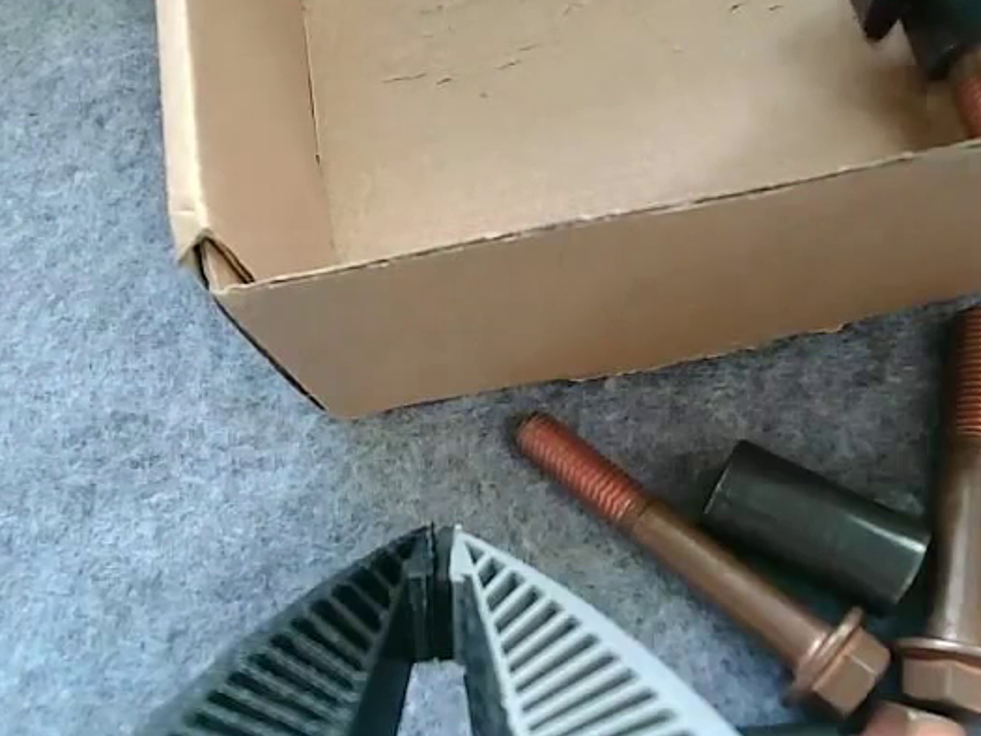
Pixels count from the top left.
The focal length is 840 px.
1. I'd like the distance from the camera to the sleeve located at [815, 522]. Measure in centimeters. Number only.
13.5
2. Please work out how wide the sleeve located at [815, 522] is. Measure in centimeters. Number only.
1.5
